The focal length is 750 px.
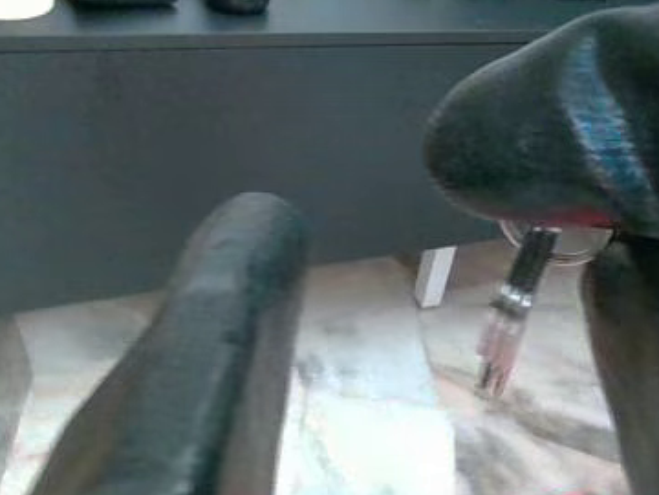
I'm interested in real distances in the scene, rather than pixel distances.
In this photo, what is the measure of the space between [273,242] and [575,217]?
37 mm

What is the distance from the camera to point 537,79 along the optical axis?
0.262ft

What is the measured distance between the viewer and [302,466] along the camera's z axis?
1031 mm

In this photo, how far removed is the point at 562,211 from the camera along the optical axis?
0.271ft

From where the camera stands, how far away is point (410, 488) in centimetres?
102.2

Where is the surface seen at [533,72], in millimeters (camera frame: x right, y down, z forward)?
(23, -20, 81)

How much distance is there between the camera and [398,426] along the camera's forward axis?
110.0 centimetres

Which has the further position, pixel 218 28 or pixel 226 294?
pixel 218 28

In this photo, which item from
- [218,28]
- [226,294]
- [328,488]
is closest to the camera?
[226,294]

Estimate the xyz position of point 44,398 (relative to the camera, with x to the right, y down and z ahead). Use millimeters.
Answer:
(-397, 211, 1074)

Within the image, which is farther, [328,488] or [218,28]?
[328,488]

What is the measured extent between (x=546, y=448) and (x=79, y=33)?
84.8cm

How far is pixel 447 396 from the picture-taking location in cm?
115.4

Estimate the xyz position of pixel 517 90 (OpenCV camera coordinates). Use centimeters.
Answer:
(2.1, -1.8, 8.1)

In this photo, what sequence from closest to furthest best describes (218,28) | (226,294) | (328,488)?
(226,294) → (218,28) → (328,488)

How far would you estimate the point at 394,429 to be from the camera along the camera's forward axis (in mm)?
1093

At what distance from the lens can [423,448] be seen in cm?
107.7

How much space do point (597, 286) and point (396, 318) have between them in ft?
3.90

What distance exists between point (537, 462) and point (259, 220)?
1.08 metres

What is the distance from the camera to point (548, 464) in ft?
3.53
